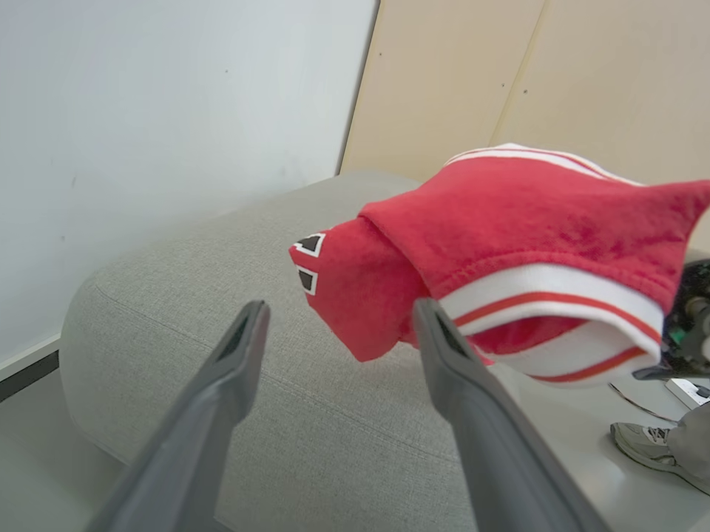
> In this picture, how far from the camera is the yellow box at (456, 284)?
This photo doesn't show any yellow box.
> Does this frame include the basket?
no
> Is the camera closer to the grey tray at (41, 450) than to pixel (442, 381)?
The camera can't see the grey tray from here.
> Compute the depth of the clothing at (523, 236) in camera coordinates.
about 147 mm
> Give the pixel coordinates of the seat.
(192, 296)
